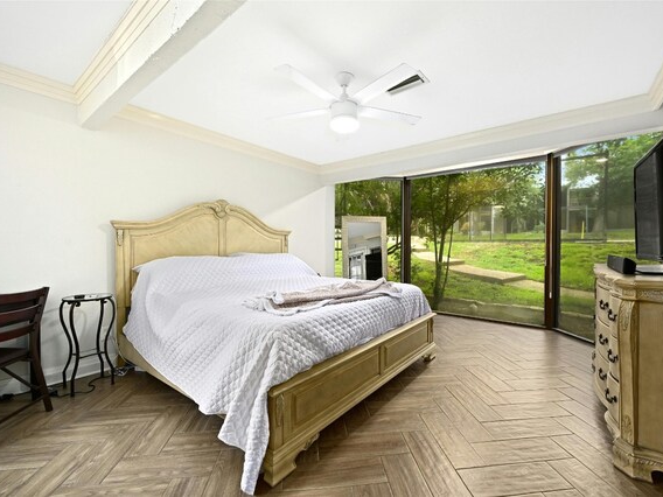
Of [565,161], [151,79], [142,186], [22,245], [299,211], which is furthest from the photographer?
[299,211]

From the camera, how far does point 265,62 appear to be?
6.95 ft

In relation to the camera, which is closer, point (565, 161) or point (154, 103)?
point (154, 103)

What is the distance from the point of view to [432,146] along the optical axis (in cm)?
371

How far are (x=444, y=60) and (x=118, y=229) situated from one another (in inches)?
116

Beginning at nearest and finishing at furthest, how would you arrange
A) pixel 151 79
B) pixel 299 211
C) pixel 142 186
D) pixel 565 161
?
pixel 151 79, pixel 142 186, pixel 565 161, pixel 299 211

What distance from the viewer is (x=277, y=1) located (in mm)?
1579

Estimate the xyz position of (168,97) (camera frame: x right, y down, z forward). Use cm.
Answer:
(-137, -128, 268)

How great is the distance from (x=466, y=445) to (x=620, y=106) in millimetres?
2966

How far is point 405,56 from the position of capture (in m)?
2.01

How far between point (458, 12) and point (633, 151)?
2689 mm

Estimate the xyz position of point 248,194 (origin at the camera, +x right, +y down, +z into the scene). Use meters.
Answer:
(-1.04, -0.68, 3.95)

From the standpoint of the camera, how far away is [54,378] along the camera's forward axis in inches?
101

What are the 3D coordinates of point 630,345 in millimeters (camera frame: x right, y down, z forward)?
(1486, 482, 1487)

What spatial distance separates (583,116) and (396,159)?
76.8 inches

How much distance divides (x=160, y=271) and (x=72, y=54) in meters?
1.60

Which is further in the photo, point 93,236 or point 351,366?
point 93,236

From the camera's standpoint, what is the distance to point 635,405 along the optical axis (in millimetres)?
1480

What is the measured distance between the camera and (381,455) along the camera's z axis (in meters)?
1.70

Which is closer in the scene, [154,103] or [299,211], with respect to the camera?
[154,103]

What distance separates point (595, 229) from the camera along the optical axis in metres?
3.27

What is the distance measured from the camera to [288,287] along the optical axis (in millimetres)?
2956

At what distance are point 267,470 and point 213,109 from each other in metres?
2.83
